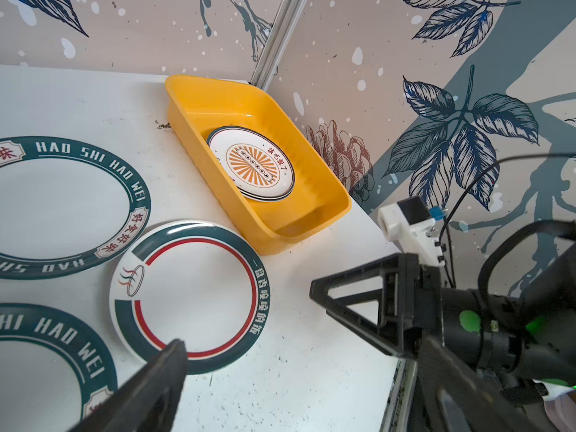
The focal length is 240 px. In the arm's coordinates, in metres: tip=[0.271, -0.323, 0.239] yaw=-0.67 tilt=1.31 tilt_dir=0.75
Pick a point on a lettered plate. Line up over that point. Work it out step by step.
Lettered plate: at (189, 290)
Spot straight below the gripper: (180, 428)
Gap right in the picture: about -0.031 m (measured parallel to the ground, though from here the point appears right of the landing spot)
Gap up in the picture: about 0.122 m
Picture right, in the arm's axes = (cos(yaw), sin(yaw)) = (cos(-0.67), sin(-0.67)) = (0.784, -0.621)
Picture up, in the arm's axes = (-sin(yaw), cos(yaw)) = (0.621, 0.784)
Move = gap right * picture right + gap up * picture up = -0.031 * (0.784, -0.621) + 0.122 * (0.621, 0.784) = (0.051, 0.115) m
Goal = tip + move = (0.271, -0.323) + (0.051, 0.115) = (0.322, -0.208) m
Distance to move = sqrt(0.051^2 + 0.115^2) = 0.126 m
Lined up already (within 0.02 m)? 0.126 >= 0.02, so no
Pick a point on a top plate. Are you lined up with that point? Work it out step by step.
Top plate: at (256, 164)
Spot straight below the gripper: (180, 428)
Gap right in the picture: about 0.015 m
Gap up in the picture: about 0.384 m
Picture right, in the arm's axes = (cos(yaw), sin(yaw)) = (cos(-0.67), sin(-0.67)) = (0.784, -0.621)
Picture up, in the arm's axes = (-sin(yaw), cos(yaw)) = (0.621, 0.784)
Move = gap right * picture right + gap up * picture up = 0.015 * (0.784, -0.621) + 0.384 * (0.621, 0.784) = (0.250, 0.292) m
Goal = tip + move = (0.271, -0.323) + (0.250, 0.292) = (0.521, -0.031) m
Distance to move = sqrt(0.250^2 + 0.292^2) = 0.384 m
Lined up (within 0.02 m)? 0.384 >= 0.02, so no
